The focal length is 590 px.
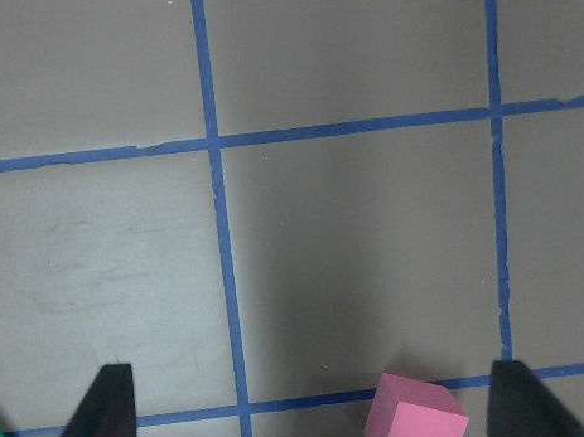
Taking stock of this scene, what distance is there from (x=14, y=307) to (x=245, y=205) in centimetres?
21.8

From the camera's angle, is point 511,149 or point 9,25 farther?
point 511,149

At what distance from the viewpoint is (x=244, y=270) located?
50.8cm

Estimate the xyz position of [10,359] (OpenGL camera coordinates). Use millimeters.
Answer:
(-245, -123, -503)

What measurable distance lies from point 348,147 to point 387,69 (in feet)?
0.235

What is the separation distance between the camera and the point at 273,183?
1.643 ft

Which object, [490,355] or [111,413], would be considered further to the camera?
[490,355]

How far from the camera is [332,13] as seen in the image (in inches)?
19.18

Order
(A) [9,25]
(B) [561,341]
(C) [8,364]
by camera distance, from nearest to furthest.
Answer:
(A) [9,25]
(C) [8,364]
(B) [561,341]

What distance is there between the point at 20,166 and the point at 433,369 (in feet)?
1.304

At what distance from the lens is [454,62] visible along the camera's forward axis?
0.499 meters

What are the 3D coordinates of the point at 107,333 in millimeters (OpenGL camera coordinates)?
(-160, -100, -506)

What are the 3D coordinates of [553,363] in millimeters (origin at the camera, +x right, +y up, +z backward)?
(235, -131, -539)

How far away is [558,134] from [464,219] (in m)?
0.107

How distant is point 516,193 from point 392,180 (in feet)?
0.355

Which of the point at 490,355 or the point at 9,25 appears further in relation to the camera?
the point at 490,355

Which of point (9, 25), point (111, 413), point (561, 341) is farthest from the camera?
point (561, 341)

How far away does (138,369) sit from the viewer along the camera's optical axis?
0.512 metres

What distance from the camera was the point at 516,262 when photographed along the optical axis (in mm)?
525

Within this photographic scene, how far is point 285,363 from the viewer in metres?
0.521

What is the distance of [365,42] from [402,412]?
303 mm

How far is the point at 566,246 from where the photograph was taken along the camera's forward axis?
52.6 cm

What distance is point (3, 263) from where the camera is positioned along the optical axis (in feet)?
1.615
